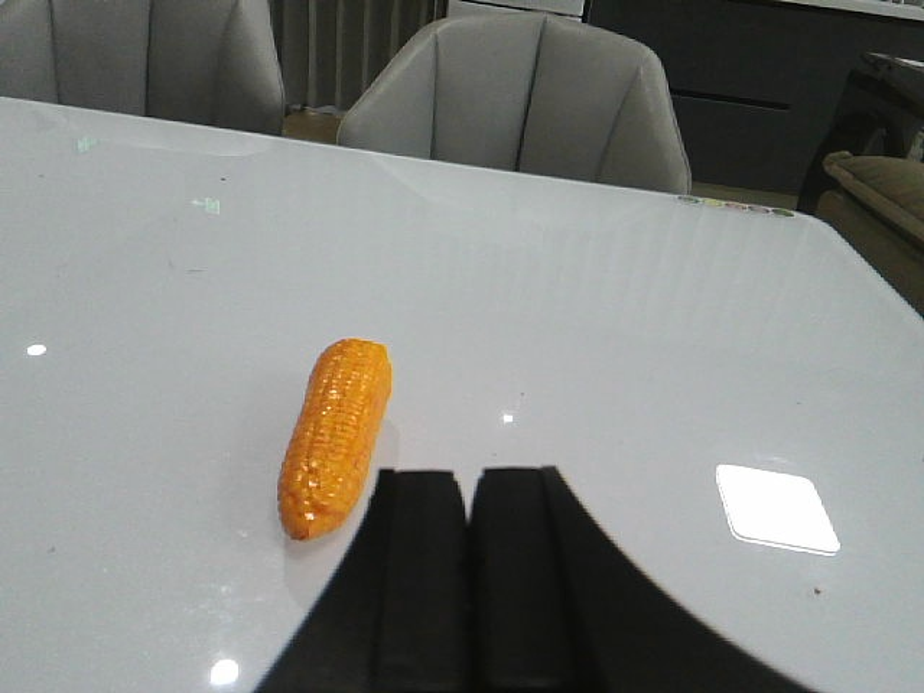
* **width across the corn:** 3.8 centimetres
